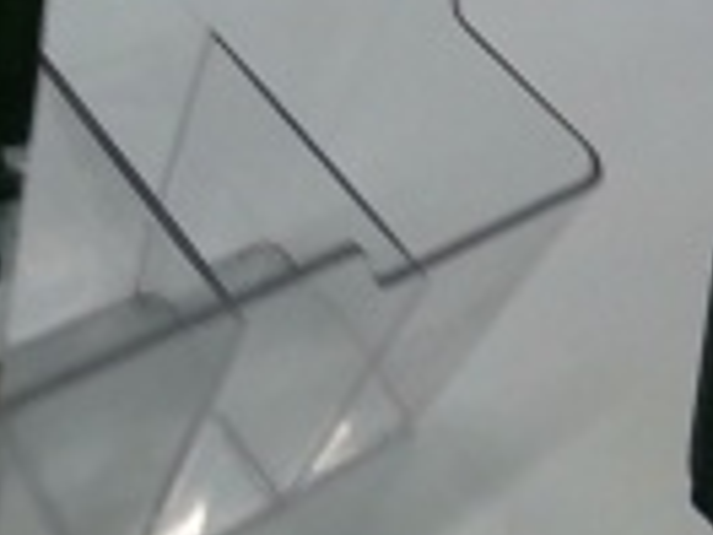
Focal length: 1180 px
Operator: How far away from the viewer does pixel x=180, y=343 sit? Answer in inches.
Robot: 5.4 in.
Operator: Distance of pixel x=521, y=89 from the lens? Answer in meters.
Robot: 0.210 m.
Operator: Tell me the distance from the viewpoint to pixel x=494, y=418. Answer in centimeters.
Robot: 27.7 cm.
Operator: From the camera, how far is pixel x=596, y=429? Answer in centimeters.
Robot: 28.5 cm.
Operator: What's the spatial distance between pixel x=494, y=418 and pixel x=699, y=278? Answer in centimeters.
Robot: 8.8 cm.
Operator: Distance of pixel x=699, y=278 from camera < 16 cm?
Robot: Nope.
